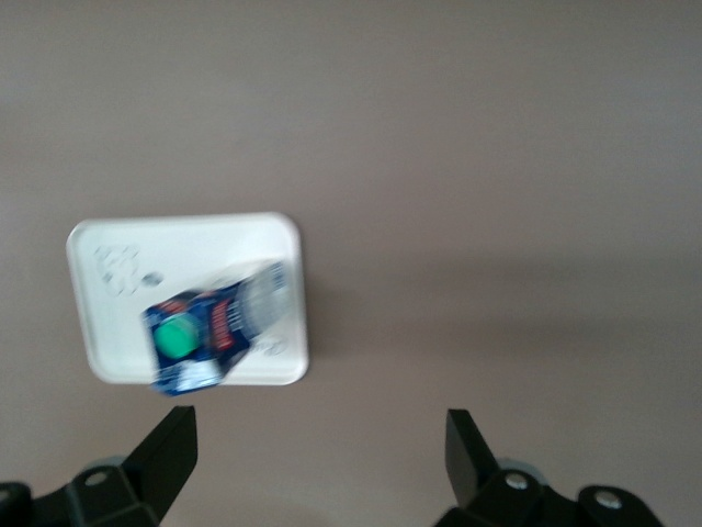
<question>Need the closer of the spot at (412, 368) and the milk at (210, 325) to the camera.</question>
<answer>The milk at (210, 325).</answer>
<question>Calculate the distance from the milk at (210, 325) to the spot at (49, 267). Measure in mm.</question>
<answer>365 mm.</answer>
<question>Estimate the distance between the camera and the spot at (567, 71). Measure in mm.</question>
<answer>445 mm.</answer>
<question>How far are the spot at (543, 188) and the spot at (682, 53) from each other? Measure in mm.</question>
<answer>184 mm.</answer>
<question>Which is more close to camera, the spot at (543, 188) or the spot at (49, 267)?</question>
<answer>The spot at (543, 188).</answer>
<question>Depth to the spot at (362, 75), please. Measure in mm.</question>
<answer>472 mm.</answer>
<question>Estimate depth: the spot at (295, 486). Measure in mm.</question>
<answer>590 mm.</answer>
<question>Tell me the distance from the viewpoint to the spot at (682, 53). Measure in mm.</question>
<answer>428 mm.</answer>
